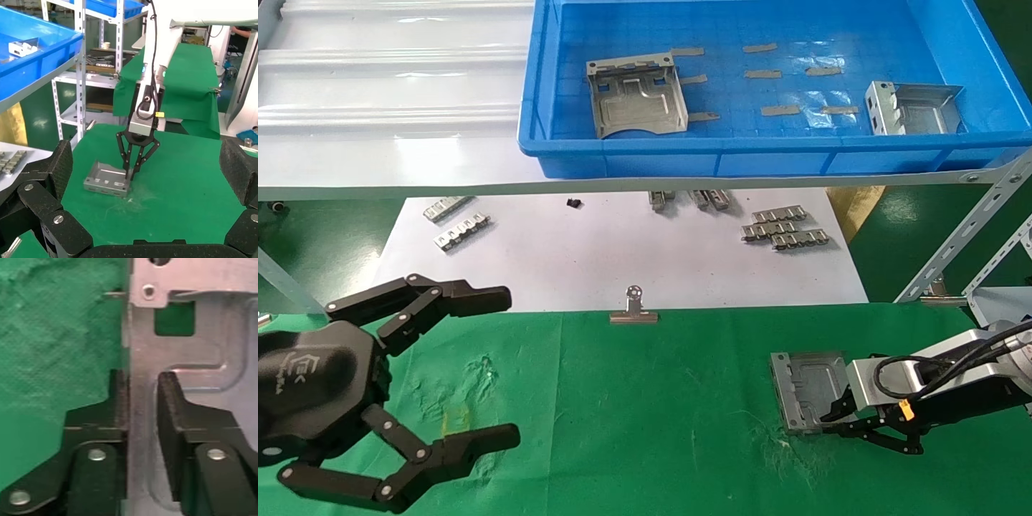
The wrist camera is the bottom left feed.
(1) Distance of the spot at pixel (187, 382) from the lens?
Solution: Maybe 18.1cm.
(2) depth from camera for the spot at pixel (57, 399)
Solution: Looks like 17.6cm.
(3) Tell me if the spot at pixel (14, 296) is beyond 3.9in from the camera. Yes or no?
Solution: yes
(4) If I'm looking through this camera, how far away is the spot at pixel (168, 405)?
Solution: Close to 13.7cm.
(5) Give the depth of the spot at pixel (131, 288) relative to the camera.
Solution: Roughly 16.0cm.
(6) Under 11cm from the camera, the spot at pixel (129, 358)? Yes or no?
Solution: no
